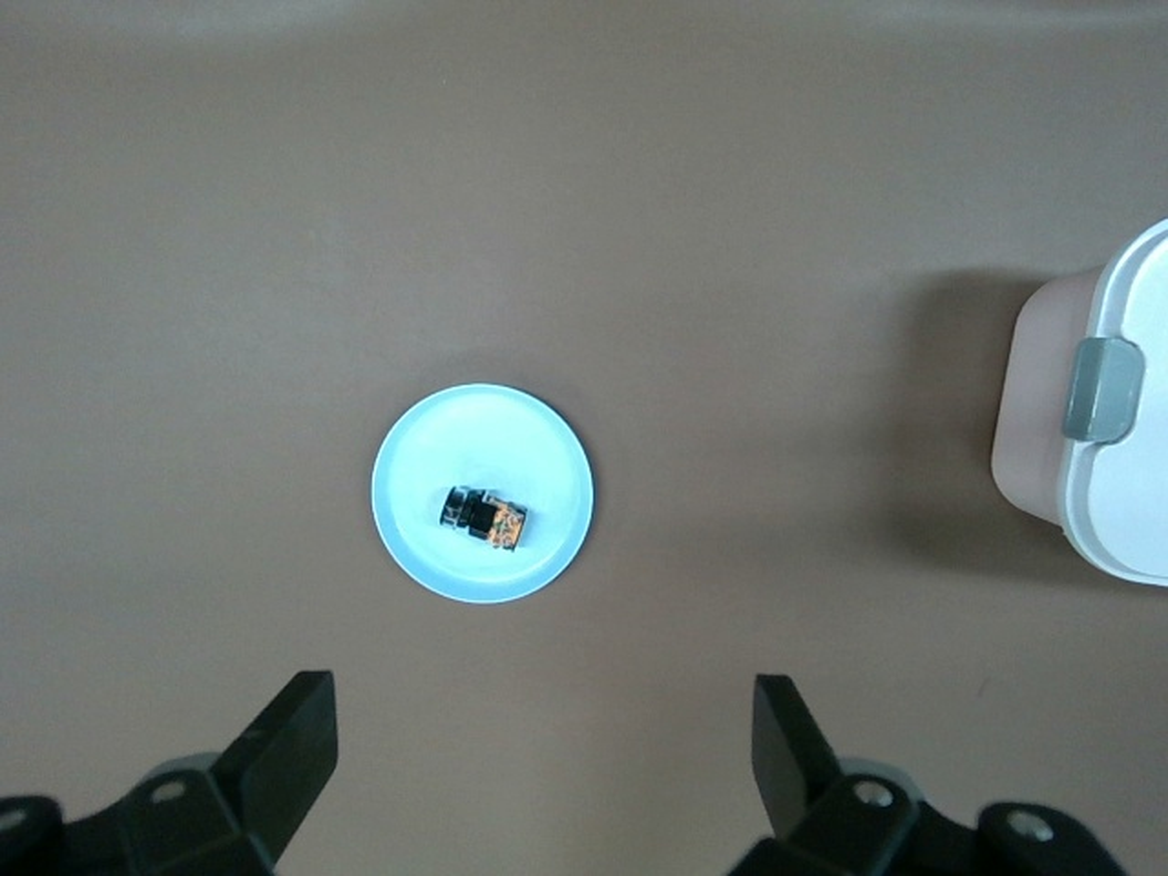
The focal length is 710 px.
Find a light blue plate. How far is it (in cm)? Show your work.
Position in the image: (431, 460)
Endpoints: (371, 493), (594, 493)
Size in pixels = 594 - 371 = 223 px
Real size ≈ 18.7 cm
Distance from the camera = focal length * real size / size in pixels = 710 * 18.7 / 223 = 59.5 cm
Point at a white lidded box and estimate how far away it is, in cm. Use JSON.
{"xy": [1121, 477], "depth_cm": 44.6}
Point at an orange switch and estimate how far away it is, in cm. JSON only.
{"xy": [482, 519], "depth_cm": 58.1}
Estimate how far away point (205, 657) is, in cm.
63.0
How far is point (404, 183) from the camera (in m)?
0.583
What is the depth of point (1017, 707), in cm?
62.3
